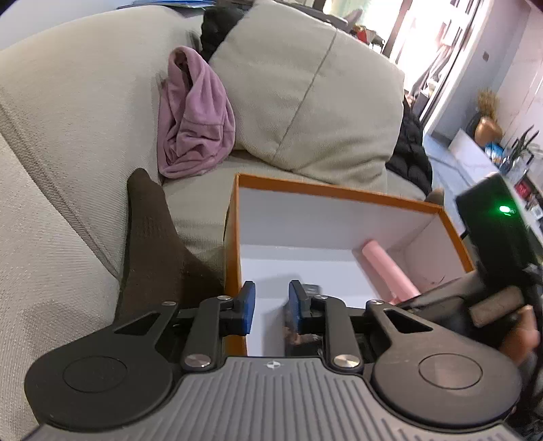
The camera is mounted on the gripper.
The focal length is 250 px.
Which of the sofa cushions at (305, 95) and pixel (309, 280) is the camera farther from? the sofa cushions at (305, 95)
How far does the dark brown sock at (153, 244) lie from the point of view of this shot, in cm? Roughly is fine. 25 cm
camera to the purple cloth at (195, 119) distance pls
Answer in cm. Roughly is fine. 33 cm
Let me know the depth of pixel (391, 38). Answer in cm. Roughly is fine. 154 cm
How much distance separates the camera from pixel (275, 409), in cm? Roughly is fine. 4 cm
Guess how far pixel (351, 295) is from the lens. Answer in cm. Roughly is fine. 30 cm
Work out how far pixel (109, 74) is from the camera's viewpoint. Answer in cm. Roughly is fine. 23 cm
